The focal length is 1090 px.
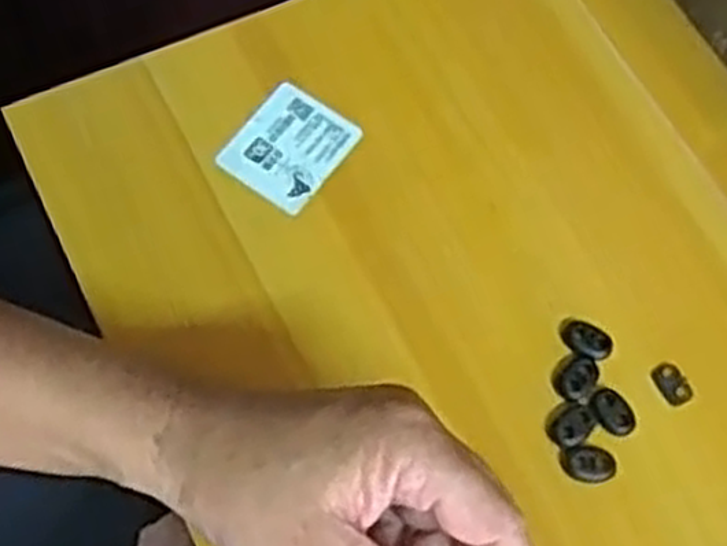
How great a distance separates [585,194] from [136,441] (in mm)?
272

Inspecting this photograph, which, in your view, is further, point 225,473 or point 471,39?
point 471,39

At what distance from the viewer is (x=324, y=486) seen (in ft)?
1.14

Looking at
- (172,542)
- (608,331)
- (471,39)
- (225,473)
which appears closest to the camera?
(225,473)

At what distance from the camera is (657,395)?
49.4 cm

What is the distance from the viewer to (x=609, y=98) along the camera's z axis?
560 mm

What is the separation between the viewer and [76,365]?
37.1cm

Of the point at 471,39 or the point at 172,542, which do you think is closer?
the point at 471,39

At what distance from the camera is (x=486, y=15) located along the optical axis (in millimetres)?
564

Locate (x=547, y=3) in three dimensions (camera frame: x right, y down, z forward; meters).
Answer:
(0.097, -0.142, 0.572)

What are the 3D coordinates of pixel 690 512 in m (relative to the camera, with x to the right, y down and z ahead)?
(0.139, 0.102, 0.476)

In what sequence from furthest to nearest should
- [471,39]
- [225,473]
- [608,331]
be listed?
[471,39] → [608,331] → [225,473]

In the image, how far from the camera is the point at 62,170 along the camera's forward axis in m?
0.50

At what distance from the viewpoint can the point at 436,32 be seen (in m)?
0.56

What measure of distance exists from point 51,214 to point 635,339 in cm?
27.6

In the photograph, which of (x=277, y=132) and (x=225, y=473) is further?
(x=277, y=132)

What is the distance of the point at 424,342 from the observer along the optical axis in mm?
496

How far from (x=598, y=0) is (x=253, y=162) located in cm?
21.4

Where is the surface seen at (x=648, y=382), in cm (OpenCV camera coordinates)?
(12.7, 4.8, 49.6)

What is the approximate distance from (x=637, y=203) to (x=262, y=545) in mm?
280

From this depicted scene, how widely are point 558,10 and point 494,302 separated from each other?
171 mm

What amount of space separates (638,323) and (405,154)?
13.6 cm

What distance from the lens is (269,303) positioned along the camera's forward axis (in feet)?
1.63
